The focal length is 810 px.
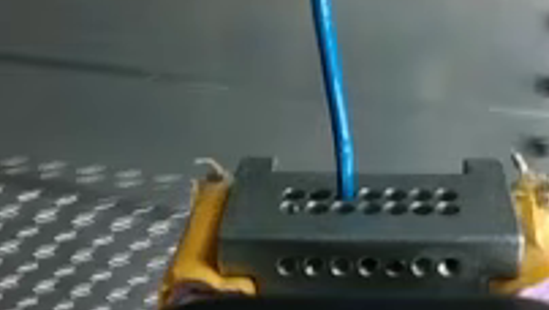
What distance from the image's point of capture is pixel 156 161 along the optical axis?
42.4 centimetres

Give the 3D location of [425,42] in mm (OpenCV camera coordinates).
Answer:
(72, -54, 384)

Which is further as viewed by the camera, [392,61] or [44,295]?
[44,295]

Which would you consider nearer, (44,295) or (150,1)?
(150,1)

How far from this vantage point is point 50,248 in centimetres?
44.7

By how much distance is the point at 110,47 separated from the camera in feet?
1.349

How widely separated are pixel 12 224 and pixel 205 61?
0.138 meters

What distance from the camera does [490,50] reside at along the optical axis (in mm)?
380

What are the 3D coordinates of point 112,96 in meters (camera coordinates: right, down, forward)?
(-0.080, -0.029, 0.418)

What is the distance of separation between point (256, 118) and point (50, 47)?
106 millimetres

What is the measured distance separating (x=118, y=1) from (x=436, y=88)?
159mm

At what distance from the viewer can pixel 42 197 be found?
0.440 metres

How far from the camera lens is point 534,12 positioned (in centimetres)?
37.2

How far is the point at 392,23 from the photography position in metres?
0.384

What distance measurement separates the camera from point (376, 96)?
396 mm

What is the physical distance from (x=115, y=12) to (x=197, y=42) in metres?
0.041

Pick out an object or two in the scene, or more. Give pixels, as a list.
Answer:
- connector (365,221)
